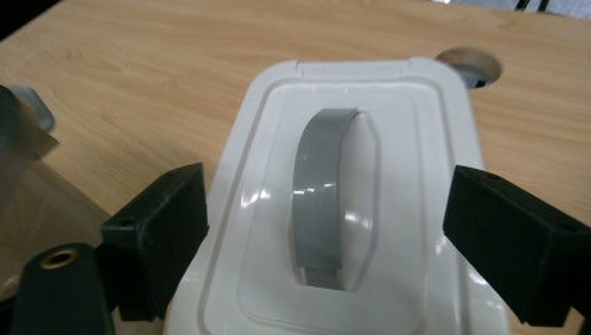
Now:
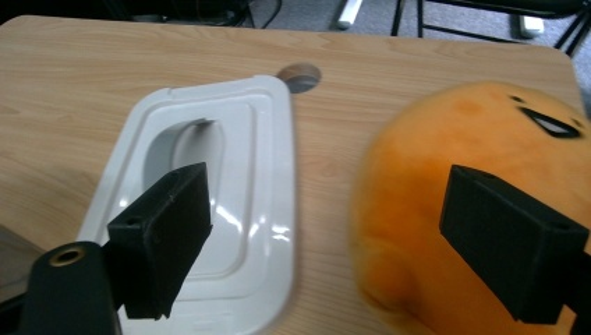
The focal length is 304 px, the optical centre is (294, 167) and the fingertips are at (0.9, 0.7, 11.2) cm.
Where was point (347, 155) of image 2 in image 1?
[562, 190]
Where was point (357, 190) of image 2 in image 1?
out of view
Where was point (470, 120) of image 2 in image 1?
out of view
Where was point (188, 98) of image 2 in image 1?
[322, 77]
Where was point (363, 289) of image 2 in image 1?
out of view
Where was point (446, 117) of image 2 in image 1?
out of view
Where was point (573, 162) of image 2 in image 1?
out of view
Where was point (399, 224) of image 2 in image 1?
out of view
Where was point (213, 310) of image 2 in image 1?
out of view
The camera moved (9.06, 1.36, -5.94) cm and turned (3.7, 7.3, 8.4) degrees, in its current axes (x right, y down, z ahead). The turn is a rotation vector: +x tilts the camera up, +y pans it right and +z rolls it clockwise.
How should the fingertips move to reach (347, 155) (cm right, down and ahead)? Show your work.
In image 1: (562, 190)
Lens distortion: small
Without the rotation = (562, 190) rotated by (-3.7, -7.3, -8.4) degrees = (502, 173)
Disparity in x = 502 − 347 = 155 px
Pixels from centre = 502 − 294 = 208 px
Depth = (focal length × move right − pixels from centre × move ahead) / disparity = (304 × 9.06 − 208 × (-5.94)) / 155 = (2754.24 − (-1235.52)) / 155 = 3989.76 / 155 = 25.7 cm
Right of the camera = (x − centre x) × depth / focal length = (347 − 294) × 25.7 / 304 = 4.5 cm
Down from the camera = (y − centre y) × depth / focal length = (155 − 167) × 25.7 / 304 = -1.0 cm
From the fingertips = (right, down, depth) − fingertips = (4.5, -1.0, 25.7) − (0.9, 0.7, 11.2) = (3.6, -1.7, 14.5) cm
Between the fingers? no
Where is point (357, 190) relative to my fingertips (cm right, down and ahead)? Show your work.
In image 1: out of view, so can't triangulate
Depth by eye ≈ 15.0 cm
Right of the camera = (x − centre x) × depth / focal length = (357 − 294) × 15.0 / 304 = 3.1 cm
Down from the camera = (y − centre y) × depth / focal length = (190 − 167) × 15.0 / 304 = 1.1 cm
From the fingertips = (right, down, depth) − fingertips = (3.1, 1.1, 15.0) − (0.9, 0.7, 11.2) = (2.2, 0.4, 3.8) cm
Between the fingers? no
